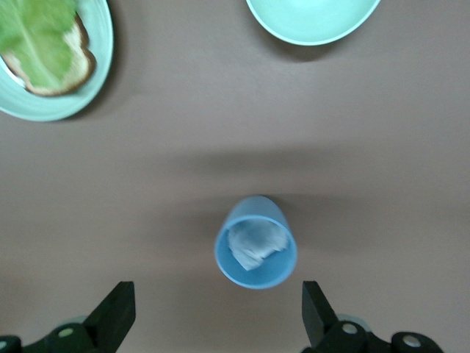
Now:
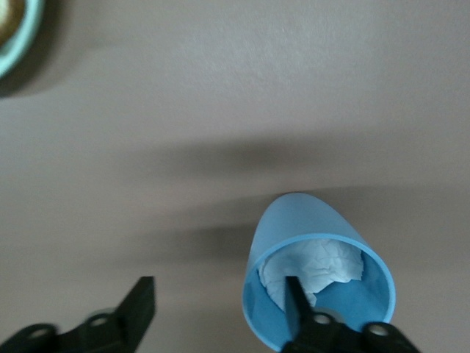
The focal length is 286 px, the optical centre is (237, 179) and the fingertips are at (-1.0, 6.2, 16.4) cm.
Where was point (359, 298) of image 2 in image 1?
[282, 262]
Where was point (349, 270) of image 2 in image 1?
[283, 243]
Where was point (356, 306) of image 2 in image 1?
[279, 267]
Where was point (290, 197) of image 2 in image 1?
[253, 197]
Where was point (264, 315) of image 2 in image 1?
[230, 264]
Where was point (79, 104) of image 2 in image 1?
[121, 128]
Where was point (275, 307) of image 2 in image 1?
[237, 262]
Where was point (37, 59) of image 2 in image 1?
[98, 98]
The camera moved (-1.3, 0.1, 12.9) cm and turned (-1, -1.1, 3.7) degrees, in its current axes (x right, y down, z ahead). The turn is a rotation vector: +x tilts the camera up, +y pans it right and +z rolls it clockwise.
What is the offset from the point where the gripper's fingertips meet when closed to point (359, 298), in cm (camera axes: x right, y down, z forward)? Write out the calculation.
In image 1: (282, 262)
Lens distortion: small
Corrected for the turn = (282, 262) rotated by (1, 1.1, -3.7) degrees = (293, 254)
Shift in x = 293 - 359 = -66 px
Pixels from centre = 293 - 237 = 56 px
Depth = (focal length · move right - pixels from centre · move ahead) / shift = (286 · (-1.3) - 56 · 12.9) / (-66) = (-371.8 - 722.4) / (-66) = -1094.2 / (-66) = 16.6 cm
Right of the camera = (x - centre x) · depth / focal length = (359 - 237) · 16.6 / 286 = 7.1 cm
Down from the camera = (y - centre y) · depth / focal length = (298 - 179) · 16.6 / 286 = 6.9 cm
From the fingertips = (right, down, depth) - fingertips = (7.1, 6.9, 16.6) - (-1.0, 6.2, 16.4) = (8.1, 0.7, 0.2) cm
Between the fingers? no
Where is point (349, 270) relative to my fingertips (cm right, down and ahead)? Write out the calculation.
In image 1: (283, 243)
Lens distortion: small
Corrected for the turn = (283, 243) rotated by (1, 1.1, -3.7) degrees = (292, 235)
Shift in x = 292 - 349 = -57 px
Pixels from centre = 292 - 237 = 55 px
Depth = (focal length · move right - pixels from centre · move ahead) / shift = (286 · (-1.3) - 55 · 12.9) / (-57) = (-371.8 - 709.5) / (-57) = -1081.3 / (-57) = 19.0 cm
Right of the camera = (x - centre x) · depth / focal length = (349 - 237) · 19.0 / 286 = 7.4 cm
Down from the camera = (y - centre y) · depth / focal length = (270 - 179) · 19.0 / 286 = 6.0 cm
From the fingertips = (right, down, depth) - fingertips = (7.4, 6.0, 19.0) - (-1.0, 6.2, 16.4) = (8.4, -0.2, 2.6) cm
Between the fingers? no
